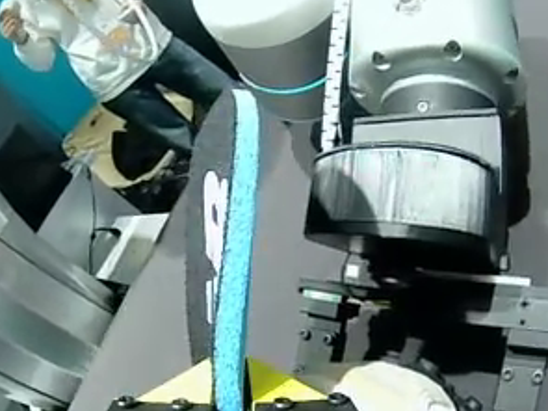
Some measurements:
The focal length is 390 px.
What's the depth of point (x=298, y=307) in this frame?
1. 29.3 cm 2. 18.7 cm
1. 29.3 cm
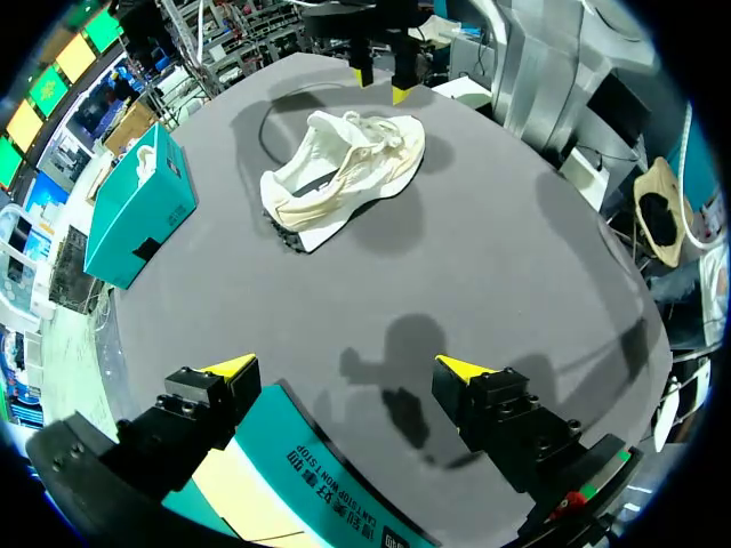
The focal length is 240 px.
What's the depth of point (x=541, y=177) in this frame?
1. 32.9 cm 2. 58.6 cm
1. 32.9 cm
